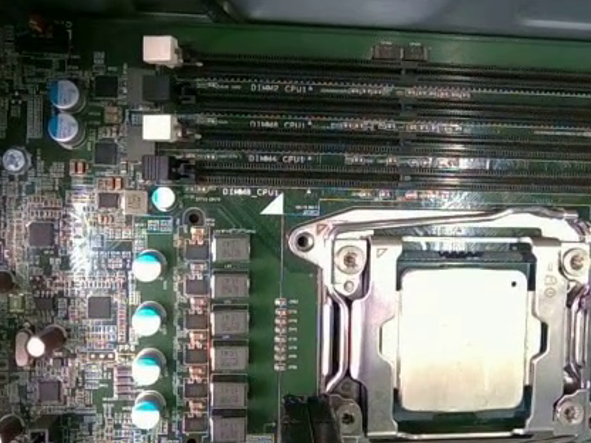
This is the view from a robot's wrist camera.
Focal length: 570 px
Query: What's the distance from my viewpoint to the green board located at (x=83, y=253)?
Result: 0.160 m
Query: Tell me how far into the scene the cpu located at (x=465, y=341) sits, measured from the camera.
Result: 0.167 m
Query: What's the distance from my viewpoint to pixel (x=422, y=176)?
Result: 0.171 m
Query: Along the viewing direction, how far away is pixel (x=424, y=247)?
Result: 0.170 m
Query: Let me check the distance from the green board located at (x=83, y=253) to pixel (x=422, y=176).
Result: 0.103 m
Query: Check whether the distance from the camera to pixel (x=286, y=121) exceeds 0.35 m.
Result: no
